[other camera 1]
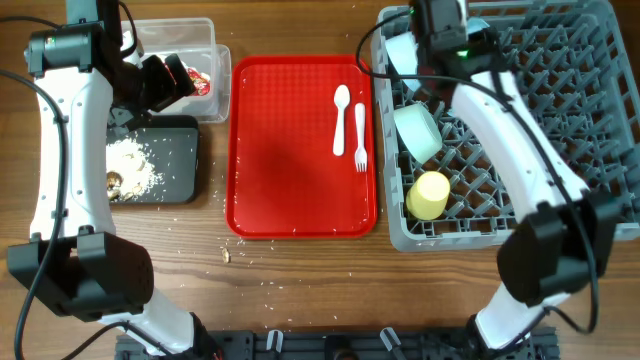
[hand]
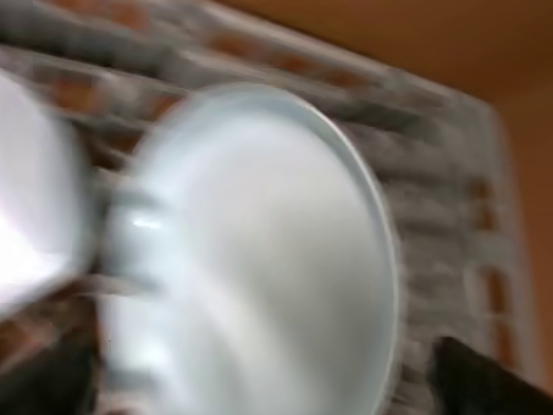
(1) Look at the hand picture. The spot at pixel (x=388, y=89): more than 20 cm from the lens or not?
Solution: Yes.
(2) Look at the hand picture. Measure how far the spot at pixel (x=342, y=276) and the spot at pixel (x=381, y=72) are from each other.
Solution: Approximately 23 cm.
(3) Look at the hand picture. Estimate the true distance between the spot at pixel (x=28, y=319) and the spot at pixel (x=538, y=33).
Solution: Approximately 55 cm.
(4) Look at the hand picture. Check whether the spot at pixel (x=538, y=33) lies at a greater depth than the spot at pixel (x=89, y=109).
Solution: Yes.
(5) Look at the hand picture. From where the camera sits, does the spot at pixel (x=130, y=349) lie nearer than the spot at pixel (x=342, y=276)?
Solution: No.
